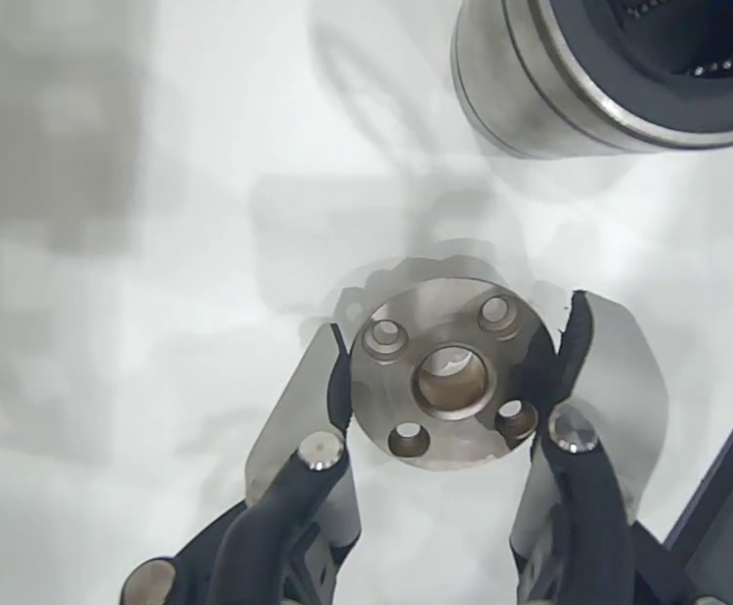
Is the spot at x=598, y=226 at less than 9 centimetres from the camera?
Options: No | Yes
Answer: No
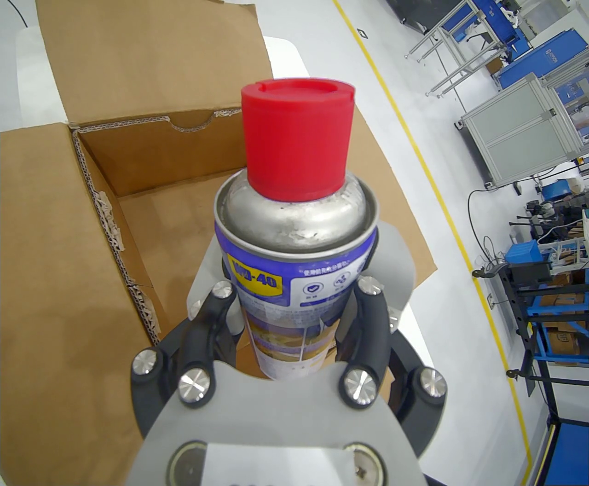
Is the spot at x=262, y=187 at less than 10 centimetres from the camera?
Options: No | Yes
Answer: Yes
